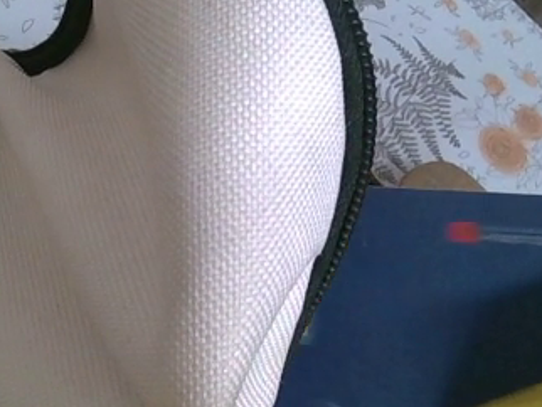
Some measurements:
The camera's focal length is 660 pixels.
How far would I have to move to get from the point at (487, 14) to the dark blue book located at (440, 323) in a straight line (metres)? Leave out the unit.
0.440

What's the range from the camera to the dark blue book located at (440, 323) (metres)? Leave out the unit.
0.178

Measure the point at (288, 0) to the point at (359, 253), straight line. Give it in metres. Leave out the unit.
0.108

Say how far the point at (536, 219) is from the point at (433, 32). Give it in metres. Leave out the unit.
0.374

